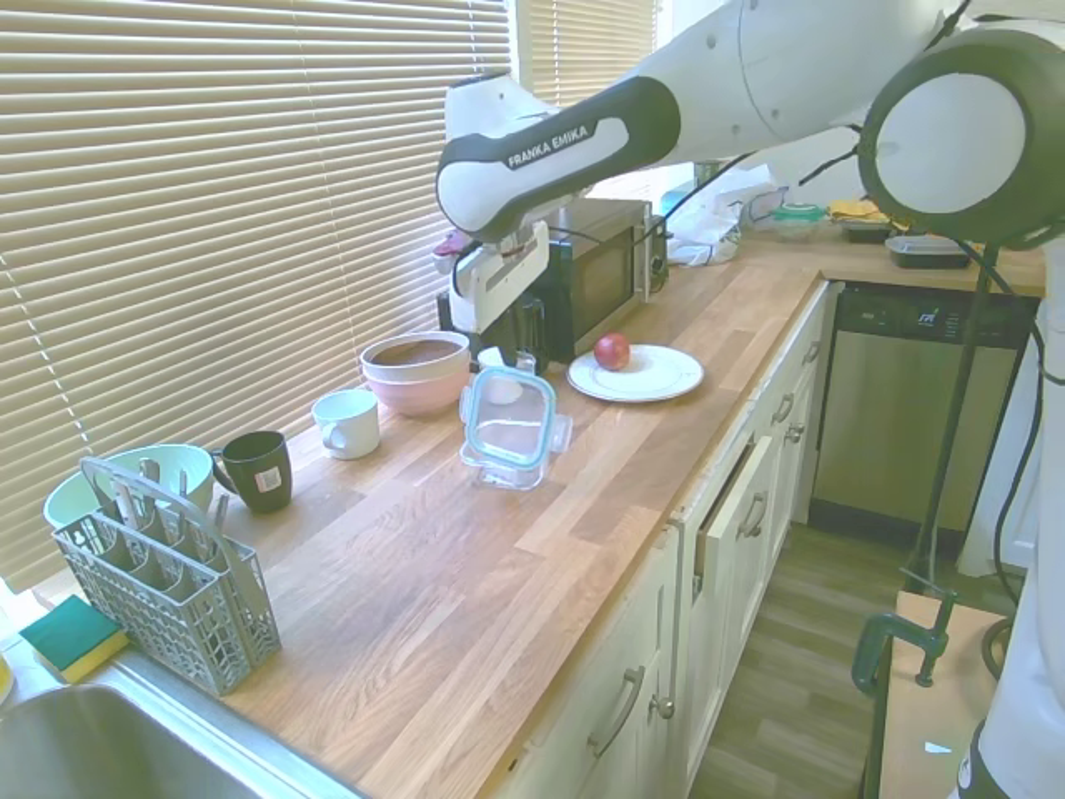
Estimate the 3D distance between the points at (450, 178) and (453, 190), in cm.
1.0
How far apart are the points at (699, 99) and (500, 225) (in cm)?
20.3
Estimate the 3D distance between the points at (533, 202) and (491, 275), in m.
0.197
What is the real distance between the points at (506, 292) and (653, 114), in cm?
34.5
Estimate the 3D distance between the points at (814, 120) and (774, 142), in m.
0.041
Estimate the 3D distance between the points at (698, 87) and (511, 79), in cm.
26.2
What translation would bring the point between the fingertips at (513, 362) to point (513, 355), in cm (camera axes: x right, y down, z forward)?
0.1, -0.8, -2.0
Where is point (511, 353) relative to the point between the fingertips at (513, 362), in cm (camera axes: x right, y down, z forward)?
-0.2, -1.0, -2.0
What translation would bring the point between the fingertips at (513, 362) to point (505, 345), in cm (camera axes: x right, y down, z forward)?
-1.0, -2.0, -2.7
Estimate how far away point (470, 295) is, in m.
0.721
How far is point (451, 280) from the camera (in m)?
0.725
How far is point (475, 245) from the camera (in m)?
0.728
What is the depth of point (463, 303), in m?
0.729
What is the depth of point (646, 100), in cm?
47.0
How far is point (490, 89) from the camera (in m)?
0.651
